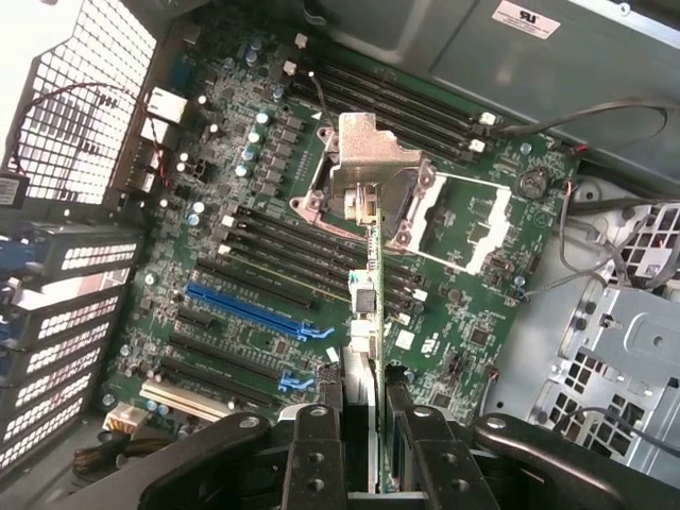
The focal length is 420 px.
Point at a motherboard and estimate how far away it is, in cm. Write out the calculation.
Pixel: (237, 323)
Edges: (149, 198), (505, 337)
Span in the image = √((505 - 149)² + (337 - 198)²) = 382 px
Actual span ≈ 28.9 cm
Distance = focal length · actual span / span in the image = 420 · 28.9 / 382 = 31.8 cm
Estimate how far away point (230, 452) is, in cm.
9.1
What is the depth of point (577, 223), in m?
0.337
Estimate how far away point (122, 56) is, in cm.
23.8
